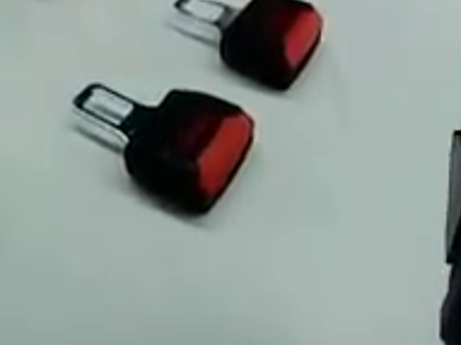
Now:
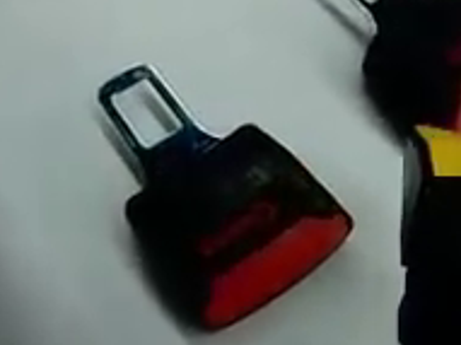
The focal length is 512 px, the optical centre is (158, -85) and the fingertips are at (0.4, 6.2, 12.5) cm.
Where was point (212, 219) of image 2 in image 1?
[178, 134]
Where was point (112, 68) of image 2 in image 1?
[73, 92]
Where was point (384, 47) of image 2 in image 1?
[231, 37]
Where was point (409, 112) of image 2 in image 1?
[259, 70]
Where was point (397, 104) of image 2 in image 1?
[248, 67]
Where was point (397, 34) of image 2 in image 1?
[236, 28]
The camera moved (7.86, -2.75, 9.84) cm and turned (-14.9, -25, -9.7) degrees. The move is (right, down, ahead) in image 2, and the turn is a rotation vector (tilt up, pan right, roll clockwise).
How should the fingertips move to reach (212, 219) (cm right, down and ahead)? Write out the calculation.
Same point in image 1: (178, 134)
Lens distortion: too large to triangulate
Estimated depth ≈ 11.3 cm
Right of the camera ≈ 1.4 cm
Down from the camera ≈ 7.8 cm
From the fingertips = (right, down, depth) - fingertips = (1.4, 7.8, 11.3) - (0.4, 6.2, 12.5) = (1.0, 1.6, -1.2) cm
Between the fingers? maybe
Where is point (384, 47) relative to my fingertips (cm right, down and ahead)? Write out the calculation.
Same point in image 1: (231, 37)
Lens distortion: significant, but it mostly cancels in the depth
With the camera's turn undone = (231, 37) rotated by (14.9, 25, 9.7) degrees = (470, -58)
Parallax in y = -58 - 47 = -105 px
Pixels from centre = -58 - (-85) = 27 px
Depth = (focal length · move down - pixels from centre · move ahead) / parallax = (512 · (-2.75) - 27 · 9.84) / (-105) = (-1408 - 265.68) / (-105) = -1673.68 / (-105) = 15.9 cm
Right of the camera ≈ 7.8 cm
Down from the camera ≈ 4.6 cm
From the fingertips = (right, down, depth) - fingertips = (7.8, 4.6, 15.9) - (0.4, 6.2, 12.5) = (7.4, -1.6, 3.4) cm
Between the fingers? no
